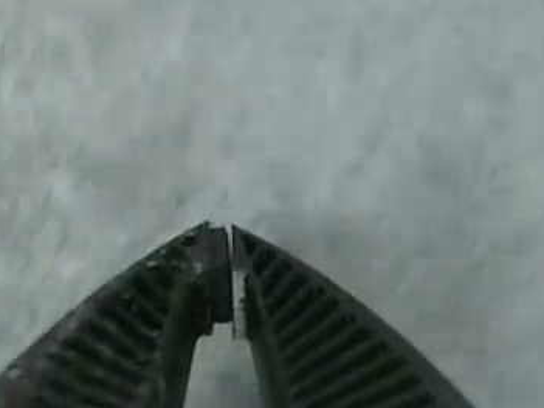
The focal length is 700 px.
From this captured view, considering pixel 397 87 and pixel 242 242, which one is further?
pixel 397 87

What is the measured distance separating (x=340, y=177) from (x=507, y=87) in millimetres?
52

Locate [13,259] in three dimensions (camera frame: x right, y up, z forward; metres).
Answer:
(-0.053, -0.011, 0.147)

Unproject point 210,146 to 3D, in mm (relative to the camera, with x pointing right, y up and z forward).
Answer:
(-14, 13, 160)

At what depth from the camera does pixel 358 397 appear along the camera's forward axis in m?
0.091

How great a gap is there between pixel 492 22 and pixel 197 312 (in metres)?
0.115

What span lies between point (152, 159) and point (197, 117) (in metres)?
0.014

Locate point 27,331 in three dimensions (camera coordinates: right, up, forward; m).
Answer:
(-0.049, -0.025, 0.146)

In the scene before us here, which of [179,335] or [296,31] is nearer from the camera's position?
[179,335]

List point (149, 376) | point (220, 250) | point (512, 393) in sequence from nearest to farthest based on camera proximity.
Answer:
point (149, 376) < point (220, 250) < point (512, 393)

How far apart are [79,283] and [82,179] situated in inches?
0.87

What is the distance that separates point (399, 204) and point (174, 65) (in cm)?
6.2

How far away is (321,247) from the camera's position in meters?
0.161

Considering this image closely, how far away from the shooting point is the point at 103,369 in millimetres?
96

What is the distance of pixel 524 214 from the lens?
173 mm

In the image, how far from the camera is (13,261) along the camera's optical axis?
147 mm

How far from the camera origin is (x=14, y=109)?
0.153 m

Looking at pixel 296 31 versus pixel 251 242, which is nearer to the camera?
pixel 251 242

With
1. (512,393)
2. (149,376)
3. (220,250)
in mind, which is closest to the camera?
(149,376)

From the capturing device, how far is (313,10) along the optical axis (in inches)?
6.75

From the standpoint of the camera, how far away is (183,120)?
0.524 feet

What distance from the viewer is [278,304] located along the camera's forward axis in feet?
0.369

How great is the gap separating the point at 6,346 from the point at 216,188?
53 millimetres
